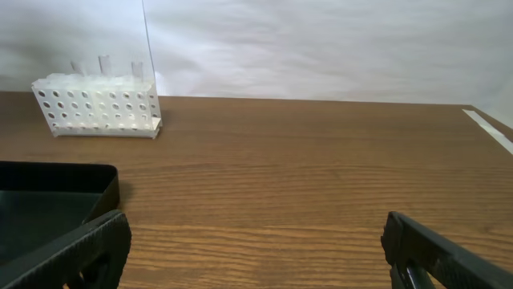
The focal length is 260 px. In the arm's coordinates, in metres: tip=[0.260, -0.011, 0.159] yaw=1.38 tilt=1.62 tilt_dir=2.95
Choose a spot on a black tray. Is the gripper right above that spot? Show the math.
Black tray: at (56, 195)
Where the gripper would land: below the image
Gap right in the image ≈ -0.259 m
Gap up in the image ≈ 0.164 m
Image right, in the arm's axes = (cos(yaw), sin(yaw)) = (cos(1.38), sin(1.38)) = (0.190, 0.982)
Image up, in the arm's axes = (-sin(yaw), cos(yaw)) = (-0.982, 0.190)
Move = gap right × image right + gap up × image up = -0.259 × (0.190, 0.982) + 0.164 × (-0.982, 0.190) = (-0.210, -0.223) m
New position = tip + move = (0.260, -0.011) + (-0.210, -0.223) = (0.050, -0.234) m
Distance to move = √((-0.210)² + (-0.223)²) = 0.306 m
Lined up (within 0.02 m)? 0.306 ≥ 0.02, so no
